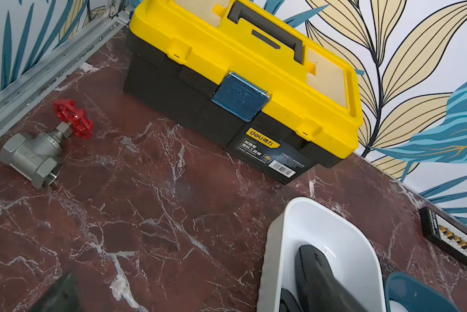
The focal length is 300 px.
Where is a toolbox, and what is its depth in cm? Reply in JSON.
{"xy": [225, 69], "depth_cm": 39.5}
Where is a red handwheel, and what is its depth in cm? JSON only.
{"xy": [72, 115], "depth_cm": 39.5}
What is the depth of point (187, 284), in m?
0.376
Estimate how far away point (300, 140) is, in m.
0.440
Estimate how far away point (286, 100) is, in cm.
40.4
